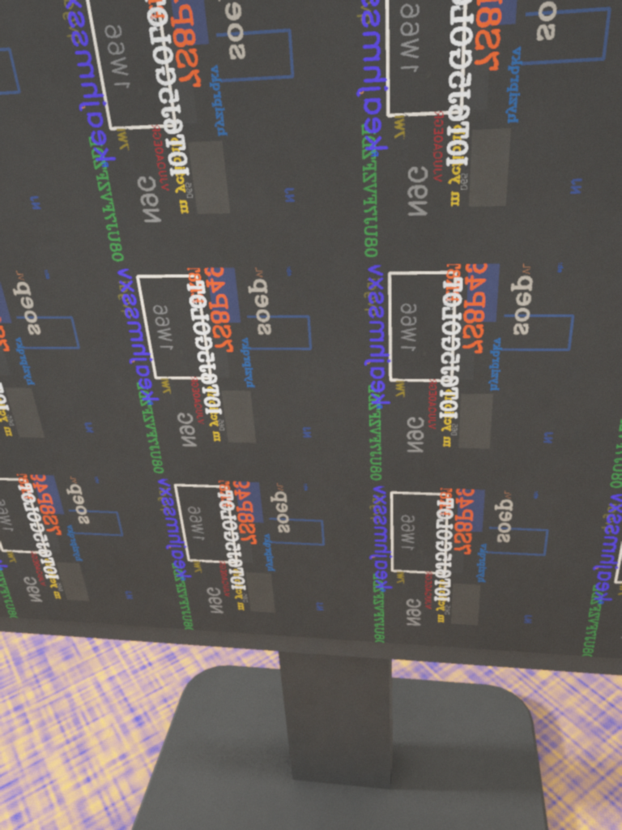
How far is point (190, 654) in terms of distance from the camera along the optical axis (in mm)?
508

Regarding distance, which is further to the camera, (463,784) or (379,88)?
(463,784)

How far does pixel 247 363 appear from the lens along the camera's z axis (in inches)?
10.79

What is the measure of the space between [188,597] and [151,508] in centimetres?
5.1

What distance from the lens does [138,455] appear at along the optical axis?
0.303 metres

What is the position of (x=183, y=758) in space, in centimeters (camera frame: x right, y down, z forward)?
(-7.5, 20.1, 42.5)

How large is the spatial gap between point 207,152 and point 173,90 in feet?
0.069

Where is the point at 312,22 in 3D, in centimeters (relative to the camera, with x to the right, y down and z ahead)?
(0.0, -11.7, 21.6)

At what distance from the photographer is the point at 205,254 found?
256 millimetres

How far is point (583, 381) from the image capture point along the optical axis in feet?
0.845

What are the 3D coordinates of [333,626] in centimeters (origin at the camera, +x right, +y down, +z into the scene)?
(1.0, 9.7, 33.3)

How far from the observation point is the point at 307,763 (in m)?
0.400

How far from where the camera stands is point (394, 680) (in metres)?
0.465

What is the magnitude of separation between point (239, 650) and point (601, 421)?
1.092 feet

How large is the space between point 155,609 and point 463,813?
0.200 meters

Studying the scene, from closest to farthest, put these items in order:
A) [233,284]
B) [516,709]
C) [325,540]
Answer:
[233,284] → [325,540] → [516,709]

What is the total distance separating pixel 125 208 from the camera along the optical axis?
0.826 feet

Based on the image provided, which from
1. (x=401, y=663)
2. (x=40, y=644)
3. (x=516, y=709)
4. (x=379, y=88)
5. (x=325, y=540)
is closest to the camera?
(x=379, y=88)

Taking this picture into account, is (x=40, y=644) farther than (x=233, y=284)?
Yes

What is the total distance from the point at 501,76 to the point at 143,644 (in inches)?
17.32

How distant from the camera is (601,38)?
207 mm

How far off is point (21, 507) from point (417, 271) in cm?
20.5

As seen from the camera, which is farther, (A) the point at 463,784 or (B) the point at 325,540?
(A) the point at 463,784
